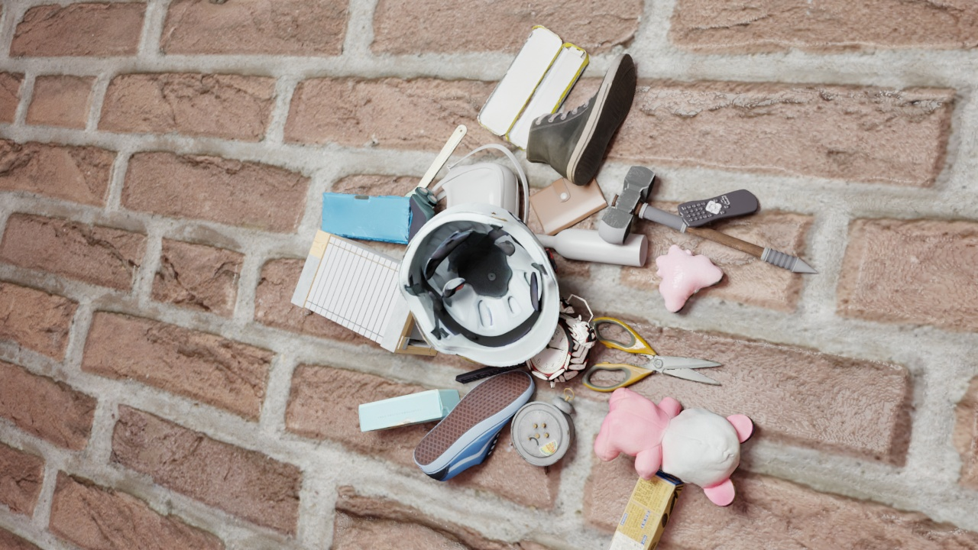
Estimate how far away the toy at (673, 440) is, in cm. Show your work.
Edge pixels: (601, 424), (739, 463)
Actual size ~ 21.3 cm
Size in pixels = sqrt((739 - 601)**2 + (463 - 424)**2) = 143 px
Focal length ~ 700 px
Depth = focal length * actual size / size in pixels = 700 * 21.3 / 143 = 104.3 cm
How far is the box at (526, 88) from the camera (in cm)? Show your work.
Edge pixels: (560, 37), (497, 135)
Actual size ~ 21.2 cm
Size in pixels = sqrt((560 - 497)**2 + (135 - 37)**2) = 117 px
Depth = focal length * actual size / size in pixels = 700 * 21.2 / 117 = 126.8 cm
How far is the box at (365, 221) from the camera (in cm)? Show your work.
Edge pixels: (321, 215), (410, 220)
Actual size ~ 17.3 cm
Size in pixels = sqrt((410 - 321)**2 + (220 - 215)**2) = 89 px
Depth = focal length * actual size / size in pixels = 700 * 17.3 / 89 = 136.1 cm
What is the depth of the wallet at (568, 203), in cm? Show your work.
Edge pixels: (534, 215), (598, 183)
Actual size ~ 12.5 cm
Size in pixels = sqrt((598 - 534)**2 + (215 - 183)**2) = 72 px
Depth = focal length * actual size / size in pixels = 700 * 12.5 / 72 = 121.5 cm
